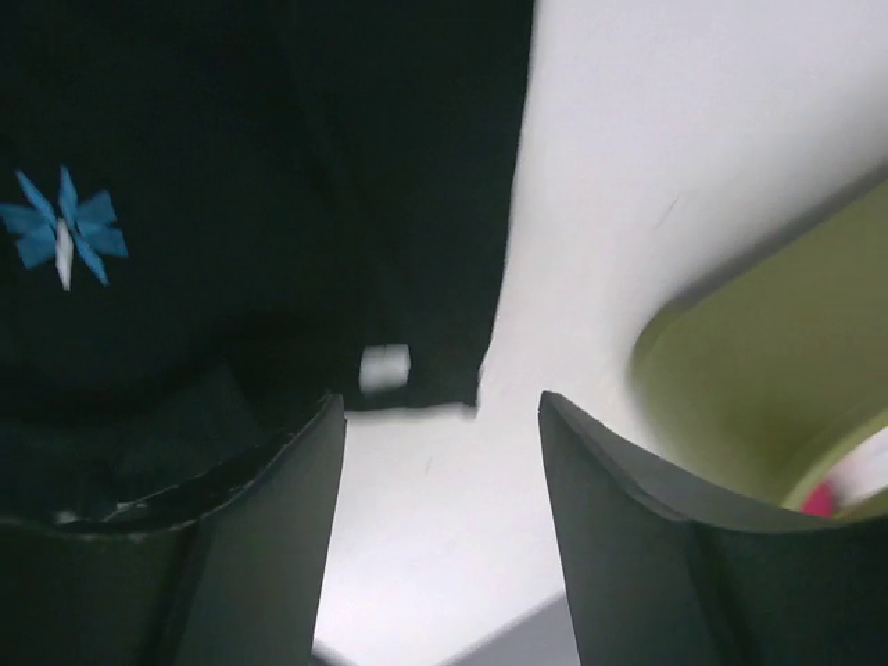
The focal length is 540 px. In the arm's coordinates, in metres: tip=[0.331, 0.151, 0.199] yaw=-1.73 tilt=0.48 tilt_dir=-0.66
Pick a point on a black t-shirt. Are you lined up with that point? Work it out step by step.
Black t-shirt: at (254, 190)
Going straight down, the gripper lands at: (367, 232)
Error right in the picture ≈ -0.057 m
Error up in the picture ≈ 0.026 m
Picture right, in the arm's axes = (cos(yaw), sin(yaw)) = (cos(-1.73), sin(-1.73)) = (-0.159, -0.987)
Picture up, in the arm's axes = (-sin(yaw), cos(yaw)) = (0.987, -0.159)
Move = error right · picture right + error up · picture up = -0.057 · (-0.159, -0.987) + 0.026 · (0.987, -0.159) = (0.035, 0.052) m
Goal = tip + move = (0.331, 0.151) + (0.035, 0.052) = (0.366, 0.203) m
Distance to move = √(0.035² + 0.052²) = 0.063 m
Lined up (within 0.02 m)? 0.063 ≥ 0.02, so no
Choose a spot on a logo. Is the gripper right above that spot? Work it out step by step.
Logo: at (47, 232)
Going straight down, the gripper lands at: (367, 232)
Error right in the picture ≈ -0.159 m
Error up in the picture ≈ 0.010 m
Picture right, in the arm's axes = (cos(yaw), sin(yaw)) = (cos(-1.73), sin(-1.73)) = (-0.159, -0.987)
Picture up, in the arm's axes = (-sin(yaw), cos(yaw)) = (0.987, -0.159)
Move = error right · picture right + error up · picture up = -0.159 · (-0.159, -0.987) + 0.010 · (0.987, -0.159) = (0.035, 0.155) m
Goal = tip + move = (0.331, 0.151) + (0.035, 0.155) = (0.366, 0.306) m
Distance to move = √(0.035² + 0.155²) = 0.159 m
Lined up (within 0.02 m)? 0.159 ≥ 0.02, so no
